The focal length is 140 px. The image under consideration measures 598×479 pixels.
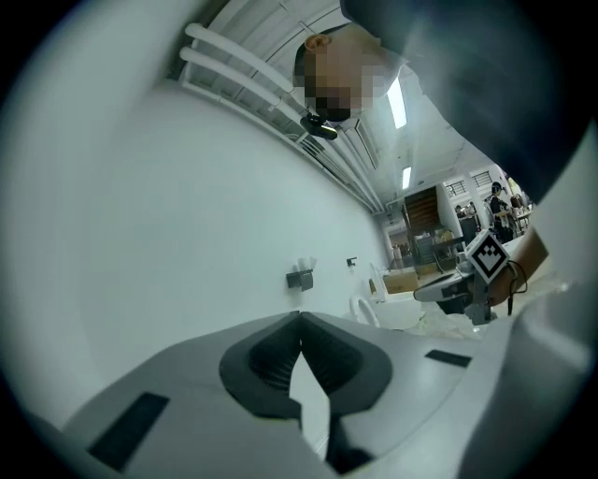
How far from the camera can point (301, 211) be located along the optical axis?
4.377 feet

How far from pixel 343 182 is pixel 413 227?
3490 millimetres

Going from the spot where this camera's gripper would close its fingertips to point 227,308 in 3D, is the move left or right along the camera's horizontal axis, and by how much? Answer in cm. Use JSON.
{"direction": "left", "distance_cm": 35.2}

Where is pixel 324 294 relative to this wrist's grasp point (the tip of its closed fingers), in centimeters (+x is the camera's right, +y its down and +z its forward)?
(23.0, 41.8, 112.8)

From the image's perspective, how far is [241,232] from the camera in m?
0.789

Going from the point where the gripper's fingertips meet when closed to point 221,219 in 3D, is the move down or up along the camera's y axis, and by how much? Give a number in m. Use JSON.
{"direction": "up", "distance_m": 0.182}

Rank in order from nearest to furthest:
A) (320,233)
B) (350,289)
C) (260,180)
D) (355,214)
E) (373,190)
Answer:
(260,180) → (320,233) → (350,289) → (355,214) → (373,190)

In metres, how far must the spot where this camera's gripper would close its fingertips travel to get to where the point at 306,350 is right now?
0.035

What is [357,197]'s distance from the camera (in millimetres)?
3322

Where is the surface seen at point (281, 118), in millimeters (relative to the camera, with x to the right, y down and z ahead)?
(-231, -1696, 1548)

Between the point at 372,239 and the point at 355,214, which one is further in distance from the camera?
the point at 372,239

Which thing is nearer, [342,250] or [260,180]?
[260,180]

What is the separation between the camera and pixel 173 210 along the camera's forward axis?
20.49 inches

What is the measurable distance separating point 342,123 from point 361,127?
1.018 ft

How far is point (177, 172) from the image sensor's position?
56.1cm

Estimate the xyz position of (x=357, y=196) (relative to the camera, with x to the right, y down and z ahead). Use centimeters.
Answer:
(147.1, -115.0, 329.4)

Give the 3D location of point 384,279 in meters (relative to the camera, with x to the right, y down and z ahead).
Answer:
(1.492, 0.635, 2.196)

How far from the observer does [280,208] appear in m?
1.121

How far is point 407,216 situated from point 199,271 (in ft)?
19.299

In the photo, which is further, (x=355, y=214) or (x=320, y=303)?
(x=355, y=214)

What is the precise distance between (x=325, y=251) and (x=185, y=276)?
4.053ft

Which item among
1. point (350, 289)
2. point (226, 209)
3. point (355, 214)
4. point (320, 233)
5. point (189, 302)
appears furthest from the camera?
point (355, 214)

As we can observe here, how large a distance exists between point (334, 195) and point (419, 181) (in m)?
3.538

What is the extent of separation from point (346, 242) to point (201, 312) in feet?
6.142

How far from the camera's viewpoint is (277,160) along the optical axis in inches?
50.90

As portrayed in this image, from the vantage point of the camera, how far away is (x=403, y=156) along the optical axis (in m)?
2.485

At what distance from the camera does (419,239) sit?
11.214 feet
